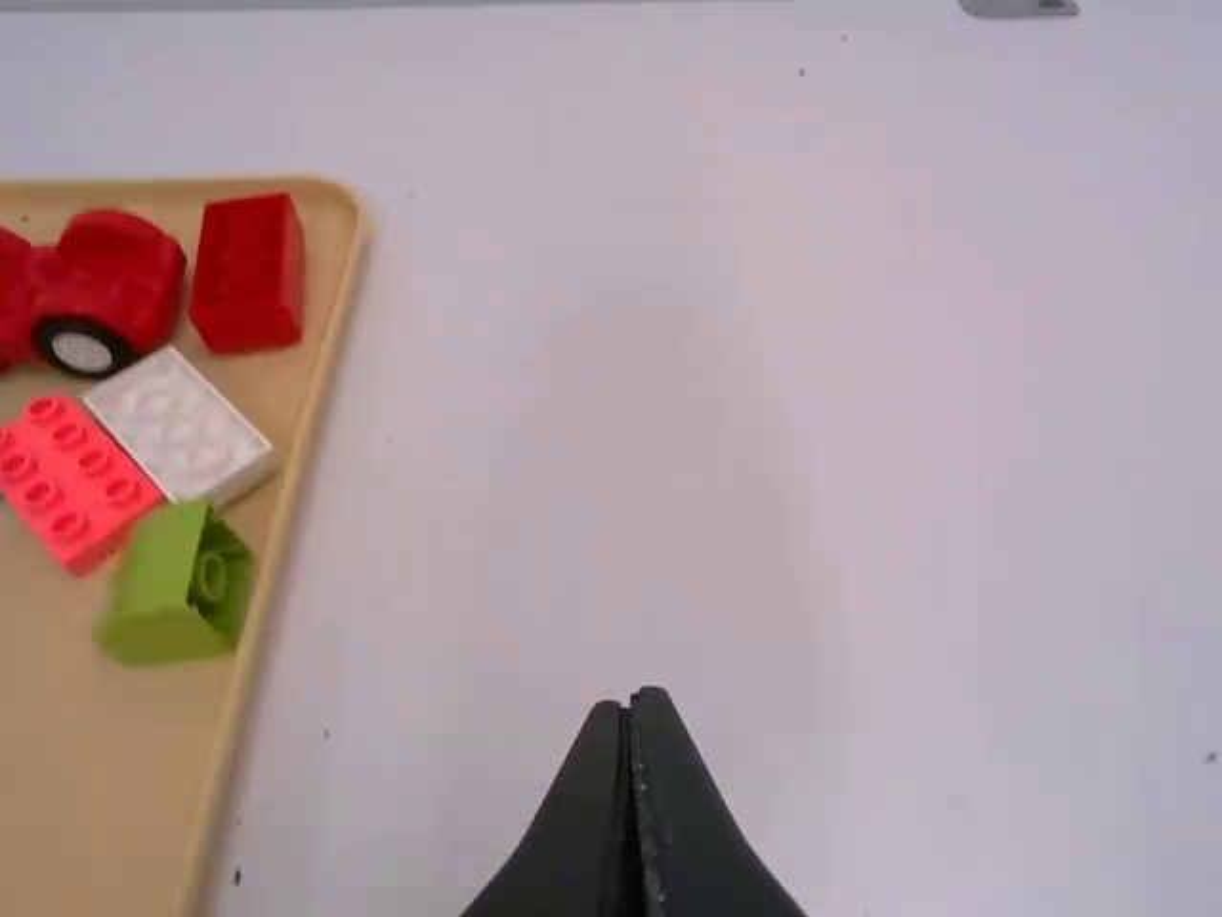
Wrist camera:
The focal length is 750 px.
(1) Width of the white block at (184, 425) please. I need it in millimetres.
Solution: 32 millimetres
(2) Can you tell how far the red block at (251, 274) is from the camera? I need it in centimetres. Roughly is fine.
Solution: 25 centimetres
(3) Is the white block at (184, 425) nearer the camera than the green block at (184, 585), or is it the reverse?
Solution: the green block
